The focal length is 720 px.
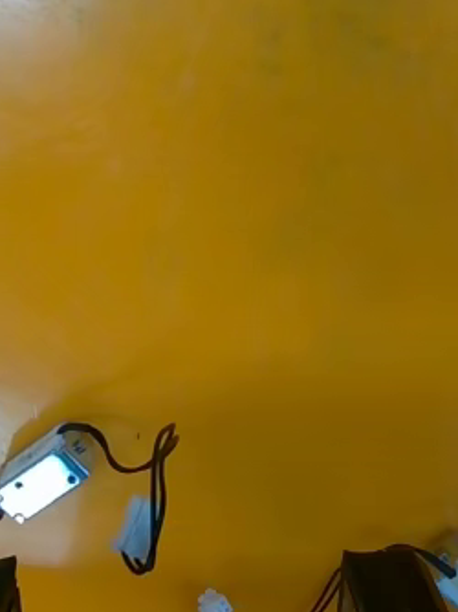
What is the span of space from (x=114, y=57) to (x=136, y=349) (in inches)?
2.44

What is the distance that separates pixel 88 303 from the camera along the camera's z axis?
0.15 metres

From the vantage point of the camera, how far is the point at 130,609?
18.6 centimetres

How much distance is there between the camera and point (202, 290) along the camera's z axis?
0.505 ft

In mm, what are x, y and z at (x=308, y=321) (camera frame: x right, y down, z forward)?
(17, 3, 158)

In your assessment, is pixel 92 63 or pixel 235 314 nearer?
pixel 92 63

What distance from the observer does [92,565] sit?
0.18 metres

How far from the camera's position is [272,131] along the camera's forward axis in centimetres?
14.2

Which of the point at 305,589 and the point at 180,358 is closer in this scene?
the point at 180,358

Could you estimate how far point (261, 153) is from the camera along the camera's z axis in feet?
0.47

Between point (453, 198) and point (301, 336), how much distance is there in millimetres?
43

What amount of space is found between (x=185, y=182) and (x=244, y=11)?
0.04 meters

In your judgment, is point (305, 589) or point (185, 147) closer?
point (185, 147)

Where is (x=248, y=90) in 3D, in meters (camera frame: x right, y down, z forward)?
(0.004, -0.042, 0.139)

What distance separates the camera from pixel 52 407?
163 mm

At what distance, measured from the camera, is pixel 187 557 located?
0.592ft

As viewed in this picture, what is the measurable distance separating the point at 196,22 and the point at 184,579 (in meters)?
0.13

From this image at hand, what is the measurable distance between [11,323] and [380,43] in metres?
0.10

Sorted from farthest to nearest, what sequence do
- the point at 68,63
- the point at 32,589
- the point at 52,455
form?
the point at 32,589, the point at 52,455, the point at 68,63

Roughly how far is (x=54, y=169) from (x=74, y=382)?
0.05 m

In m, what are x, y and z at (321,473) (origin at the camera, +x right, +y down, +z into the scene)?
(0.021, 0.039, 0.173)

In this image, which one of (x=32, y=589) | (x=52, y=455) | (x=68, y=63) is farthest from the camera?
(x=32, y=589)

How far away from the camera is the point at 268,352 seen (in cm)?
16.1
